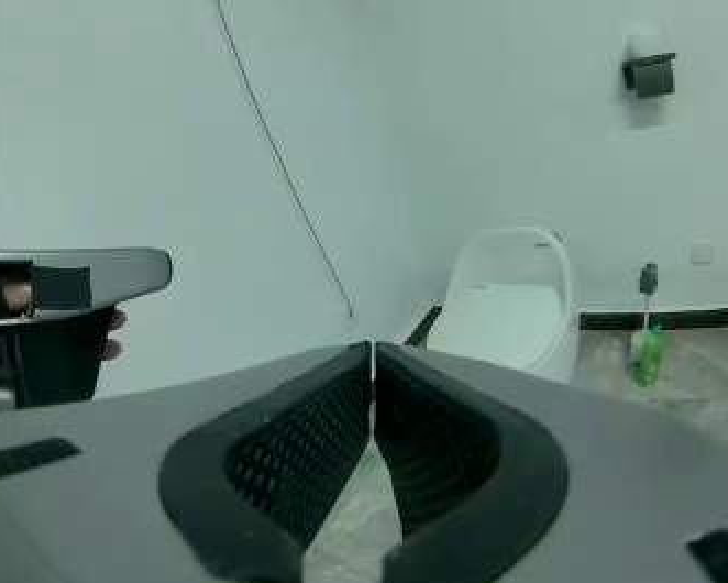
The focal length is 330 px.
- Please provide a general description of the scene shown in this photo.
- The photo shows a bathroom with pale walls and a grey floor, viewed from behind the dark jaws of a gripper. A white toilet stands near the corner, with a brush and a green bottle on the floor to its right and a dark paper holder mounted on the wall above. At the left edge, fingers are visible around another grey and black device, and a thin cable runs down the wall.
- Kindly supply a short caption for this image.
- A gripper faces a white toilet in a pale-walled bathroom.
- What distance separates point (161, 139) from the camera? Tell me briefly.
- It's about 27.1 inches away.
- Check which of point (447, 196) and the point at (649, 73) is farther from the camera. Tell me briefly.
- Point (447, 196) is the farther one.
